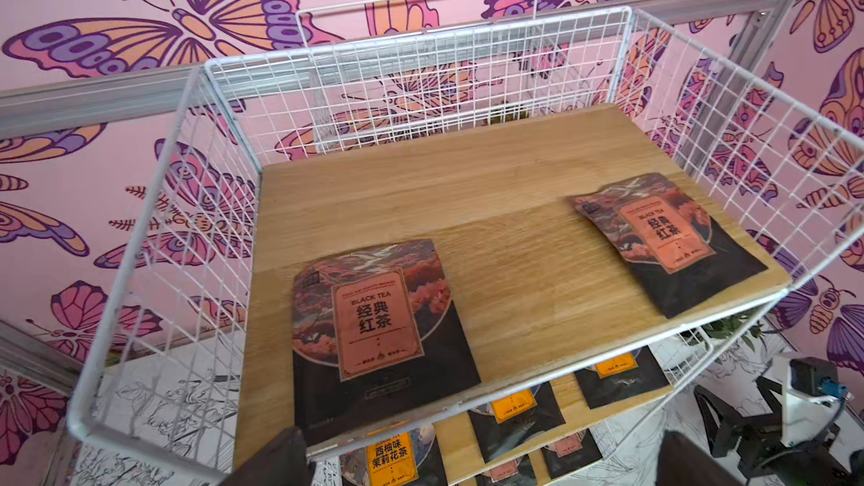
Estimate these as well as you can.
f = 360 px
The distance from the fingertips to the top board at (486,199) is 16.5 centimetres.
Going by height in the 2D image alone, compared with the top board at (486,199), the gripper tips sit lower.
